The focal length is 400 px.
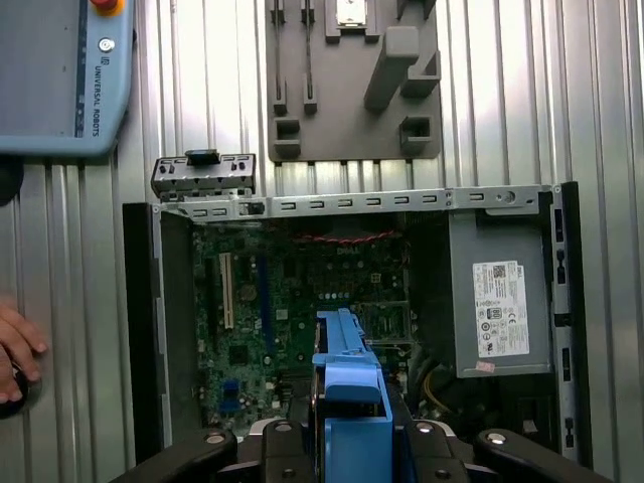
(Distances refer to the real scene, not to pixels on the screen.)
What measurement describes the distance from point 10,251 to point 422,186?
0.504 metres

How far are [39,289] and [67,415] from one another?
156mm

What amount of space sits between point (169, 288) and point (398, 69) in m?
0.285

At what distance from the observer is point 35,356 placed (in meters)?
0.474

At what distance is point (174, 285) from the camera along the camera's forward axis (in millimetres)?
358

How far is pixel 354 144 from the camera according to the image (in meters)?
0.478

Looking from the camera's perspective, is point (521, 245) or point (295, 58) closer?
point (521, 245)

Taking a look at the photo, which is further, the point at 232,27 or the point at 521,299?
the point at 232,27

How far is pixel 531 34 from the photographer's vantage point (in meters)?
0.493

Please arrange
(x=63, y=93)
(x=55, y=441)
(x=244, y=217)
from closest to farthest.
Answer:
(x=244, y=217) < (x=63, y=93) < (x=55, y=441)

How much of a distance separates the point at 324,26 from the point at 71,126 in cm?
31.4

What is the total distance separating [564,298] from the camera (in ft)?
1.037

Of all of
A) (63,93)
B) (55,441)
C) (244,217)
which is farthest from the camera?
(55,441)

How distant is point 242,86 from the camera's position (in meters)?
0.485

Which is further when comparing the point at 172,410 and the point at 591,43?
the point at 591,43

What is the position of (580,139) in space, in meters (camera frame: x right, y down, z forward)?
(0.323, -0.134, 0.492)

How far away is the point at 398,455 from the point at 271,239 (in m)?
0.361

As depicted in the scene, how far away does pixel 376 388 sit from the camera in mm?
120

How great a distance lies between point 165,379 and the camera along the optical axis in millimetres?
310

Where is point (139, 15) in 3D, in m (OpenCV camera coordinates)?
(-0.224, -0.283, 0.482)

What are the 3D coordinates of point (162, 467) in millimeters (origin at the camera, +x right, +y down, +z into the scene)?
(-37, 51, 91)

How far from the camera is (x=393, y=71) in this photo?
0.374 metres

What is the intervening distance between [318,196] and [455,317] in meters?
0.149
